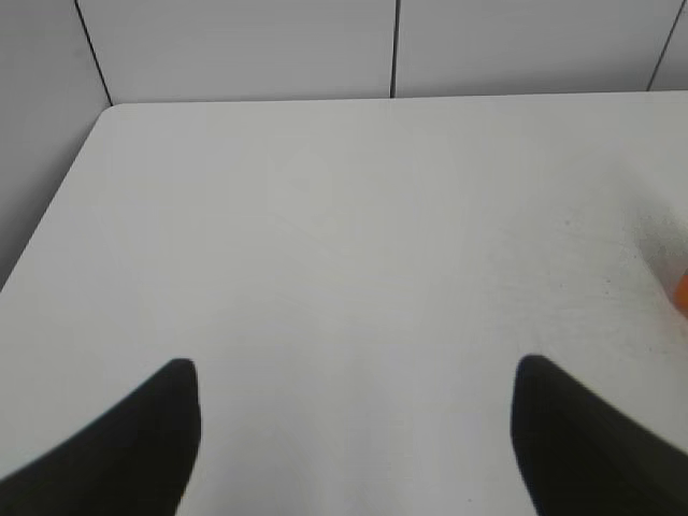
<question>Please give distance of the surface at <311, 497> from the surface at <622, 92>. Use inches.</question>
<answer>26.9 in.</answer>
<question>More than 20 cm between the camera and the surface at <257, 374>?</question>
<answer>Yes.</answer>
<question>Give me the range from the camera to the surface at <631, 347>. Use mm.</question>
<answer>436 mm.</answer>
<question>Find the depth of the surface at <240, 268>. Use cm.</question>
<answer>49.3 cm.</answer>
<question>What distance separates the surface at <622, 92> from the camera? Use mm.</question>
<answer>745 mm.</answer>
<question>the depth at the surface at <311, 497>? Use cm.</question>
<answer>34.6 cm.</answer>
